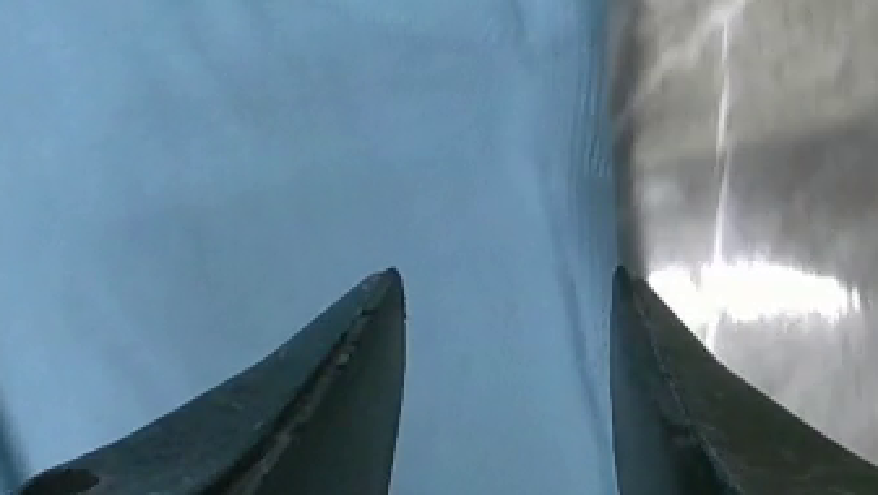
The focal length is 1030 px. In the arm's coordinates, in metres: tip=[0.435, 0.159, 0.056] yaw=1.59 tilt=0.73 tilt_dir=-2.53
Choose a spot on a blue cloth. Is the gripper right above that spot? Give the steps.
Blue cloth: pixel (128, 53)
Spot straight below the gripper: (606, 221)
Offset right in the image ≈ -0.110 m
Offset up in the image ≈ 0.022 m
Image right, in the arm's axes = (cos(yaw), sin(yaw)) = (cos(1.59), sin(1.59)) = (-0.019, 1.000)
Image up, in the arm's axes = (-sin(yaw), cos(yaw)) = (-1.000, -0.019)
Move = offset right × image right + offset up × image up = -0.110 × (-0.019, 1.000) + 0.022 × (-1.000, -0.019) = (-0.020, -0.110) m
Target = tip + move = (0.435, 0.159) + (-0.020, -0.110) = (0.415, 0.049) m
Length of the move = √((-0.020)² + (-0.110)²) = 0.112 m
Lined up (within 0.02 m)? 0.112 ≥ 0.02, so no
